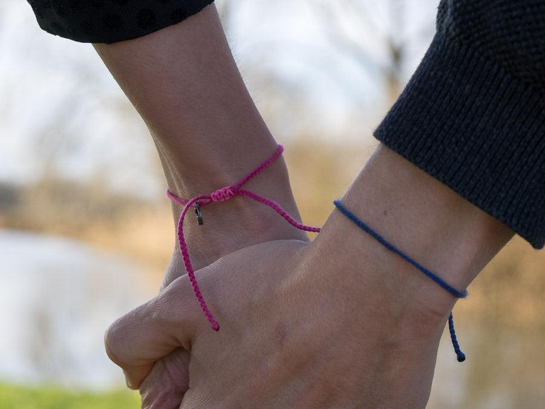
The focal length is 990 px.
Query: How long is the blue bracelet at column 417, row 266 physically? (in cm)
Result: I'd say 7.1 centimeters.
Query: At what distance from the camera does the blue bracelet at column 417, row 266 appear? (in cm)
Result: The camera is 34.1 centimeters from the blue bracelet at column 417, row 266.
